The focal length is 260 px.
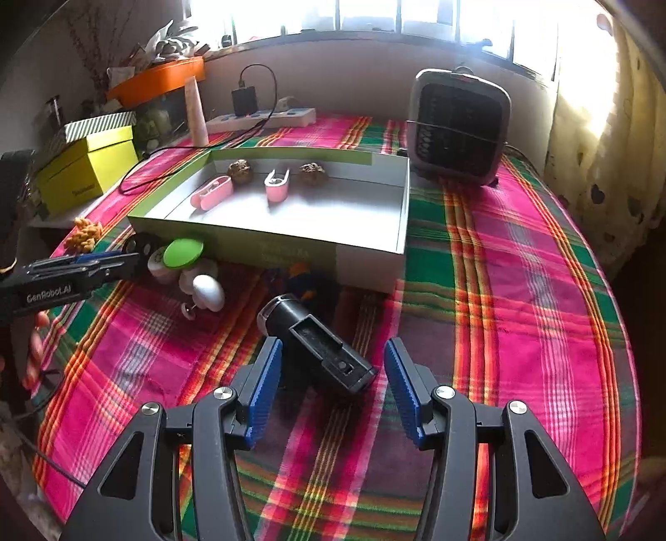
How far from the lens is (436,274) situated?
0.560 ft

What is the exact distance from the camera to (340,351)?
114mm

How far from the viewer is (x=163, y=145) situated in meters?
0.474

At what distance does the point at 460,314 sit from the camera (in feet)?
0.486

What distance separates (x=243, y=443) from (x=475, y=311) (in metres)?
0.152

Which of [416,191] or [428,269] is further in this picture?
[416,191]

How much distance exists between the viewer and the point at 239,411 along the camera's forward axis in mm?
71

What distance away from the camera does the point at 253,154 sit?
263 millimetres

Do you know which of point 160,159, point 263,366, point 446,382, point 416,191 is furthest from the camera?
point 160,159

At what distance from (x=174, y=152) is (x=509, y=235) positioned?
22.34 inches

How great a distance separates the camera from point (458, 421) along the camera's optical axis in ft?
0.199

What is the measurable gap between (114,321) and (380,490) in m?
0.213

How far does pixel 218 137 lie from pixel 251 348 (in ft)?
1.566

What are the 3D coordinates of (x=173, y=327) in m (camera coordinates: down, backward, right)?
(0.033, -0.146, -0.105)

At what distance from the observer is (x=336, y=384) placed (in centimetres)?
10.5

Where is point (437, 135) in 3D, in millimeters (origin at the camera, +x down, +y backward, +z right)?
(-159, -235, 118)

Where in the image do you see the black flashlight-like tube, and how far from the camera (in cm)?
(318,347), 11.5 cm

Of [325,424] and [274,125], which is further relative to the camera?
[274,125]
